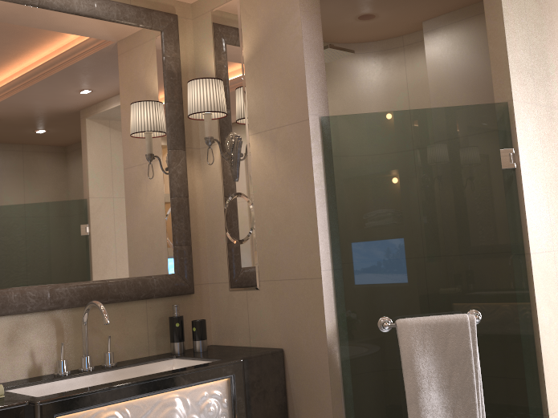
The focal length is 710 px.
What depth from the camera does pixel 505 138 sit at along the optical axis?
19.6ft

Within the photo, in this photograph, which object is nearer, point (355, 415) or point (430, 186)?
point (355, 415)

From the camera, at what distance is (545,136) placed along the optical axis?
9.97 feet

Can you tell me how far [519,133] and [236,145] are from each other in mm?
1218

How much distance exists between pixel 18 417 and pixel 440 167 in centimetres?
478

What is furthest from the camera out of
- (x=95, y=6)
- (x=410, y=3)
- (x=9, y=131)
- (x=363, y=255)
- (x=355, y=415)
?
(x=363, y=255)

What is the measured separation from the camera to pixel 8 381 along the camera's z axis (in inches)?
107

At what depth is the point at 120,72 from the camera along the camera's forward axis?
314cm

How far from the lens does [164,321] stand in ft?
10.5

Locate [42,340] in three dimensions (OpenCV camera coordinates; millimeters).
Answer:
(-911, 505, 2818)

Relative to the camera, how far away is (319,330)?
2.84 m

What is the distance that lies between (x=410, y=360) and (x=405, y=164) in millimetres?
3899

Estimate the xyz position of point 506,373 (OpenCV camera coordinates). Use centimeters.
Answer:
(186, 135, 583)

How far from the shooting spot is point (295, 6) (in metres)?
2.92

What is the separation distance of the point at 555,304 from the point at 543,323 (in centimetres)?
14

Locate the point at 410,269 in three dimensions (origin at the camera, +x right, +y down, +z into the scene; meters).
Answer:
(1.15, 0.52, 6.19)

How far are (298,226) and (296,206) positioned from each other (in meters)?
0.08

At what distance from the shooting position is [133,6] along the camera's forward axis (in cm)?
320

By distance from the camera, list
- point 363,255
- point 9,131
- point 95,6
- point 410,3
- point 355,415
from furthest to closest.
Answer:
point 363,255
point 355,415
point 410,3
point 95,6
point 9,131

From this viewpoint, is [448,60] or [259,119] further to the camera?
[448,60]

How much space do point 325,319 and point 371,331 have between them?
3.29 m

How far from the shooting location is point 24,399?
228cm

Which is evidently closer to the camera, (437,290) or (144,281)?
(144,281)
